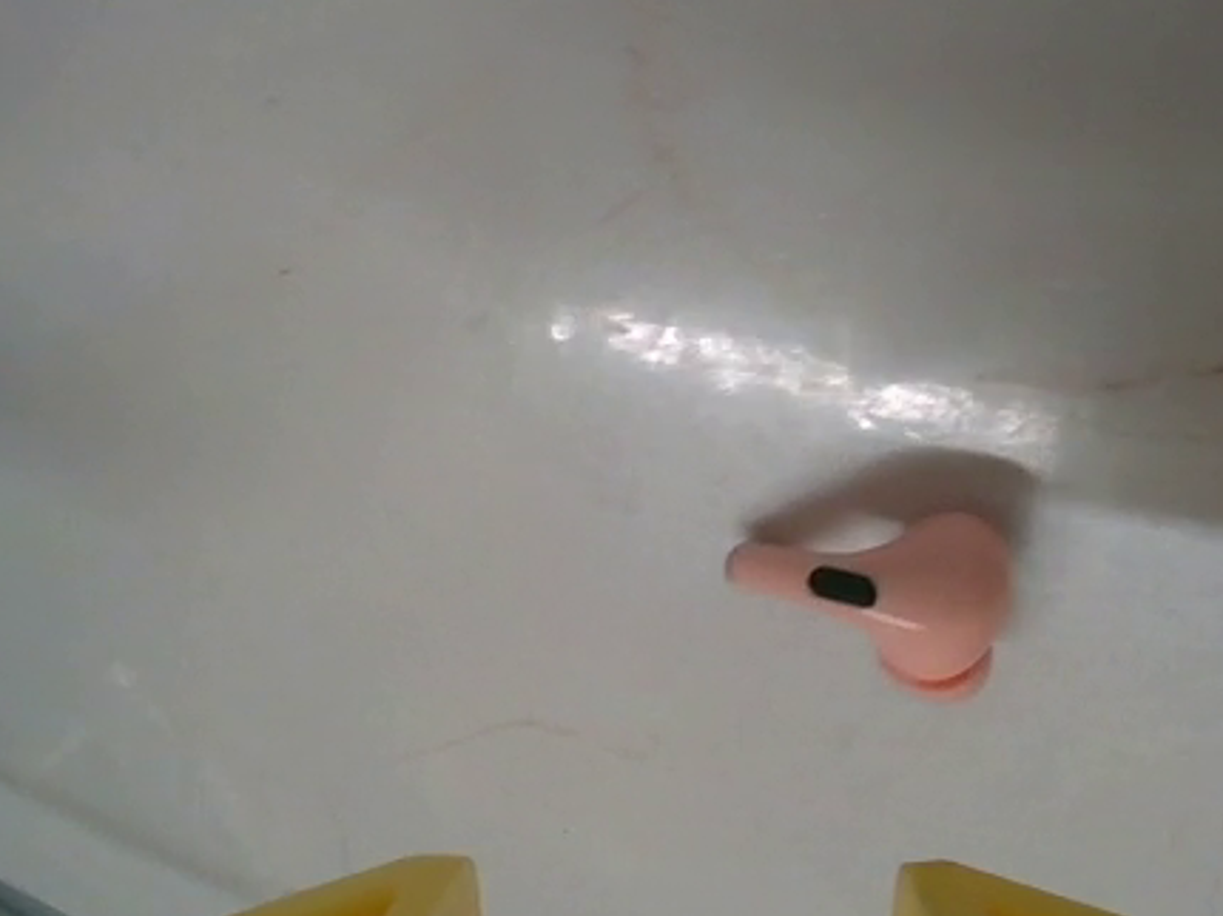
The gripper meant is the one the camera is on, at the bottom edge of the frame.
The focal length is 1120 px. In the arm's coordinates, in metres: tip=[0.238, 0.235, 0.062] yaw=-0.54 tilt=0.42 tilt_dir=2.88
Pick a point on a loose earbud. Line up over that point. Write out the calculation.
Loose earbud: pixel (891, 590)
Spot straight below the gripper: (847, 599)
Offset right in the picture ~ 0.007 m
Offset up in the picture ~ 0.014 m
Picture right, in the arm's axes = (cos(yaw), sin(yaw)) = (cos(-0.54), sin(-0.54)) = (0.858, -0.514)
Picture up, in the arm's axes = (-sin(yaw), cos(yaw)) = (0.514, 0.858)
Move = offset right * picture right + offset up * picture up = 0.007 * (0.858, -0.514) + 0.014 * (0.514, 0.858) = (0.013, 0.008) m
Goal = tip + move = (0.238, 0.235) + (0.013, 0.008) = (0.251, 0.243) m
Distance to move = sqrt(0.013**2 + 0.008**2) = 0.015 m
Lined up already (within 0.02 m)? 0.015 < 0.02, so yes
